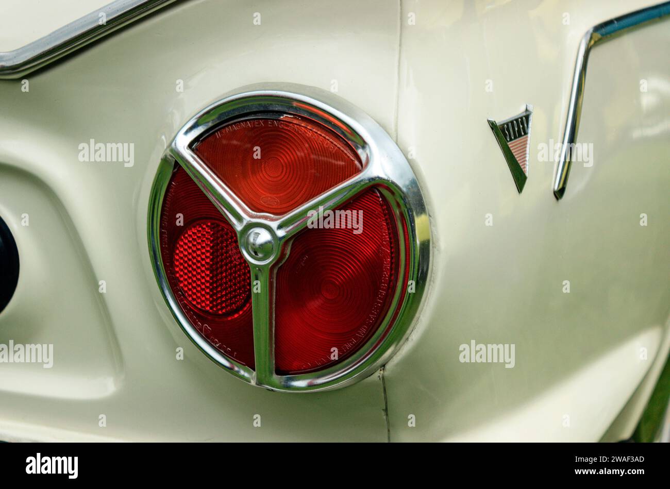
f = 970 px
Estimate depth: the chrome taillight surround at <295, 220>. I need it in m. 0.574
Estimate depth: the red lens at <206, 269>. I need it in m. 0.605
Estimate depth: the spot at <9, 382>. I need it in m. 0.686
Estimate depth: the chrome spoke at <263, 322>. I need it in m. 0.594
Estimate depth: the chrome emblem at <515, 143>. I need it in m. 0.602
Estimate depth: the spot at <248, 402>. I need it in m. 0.652
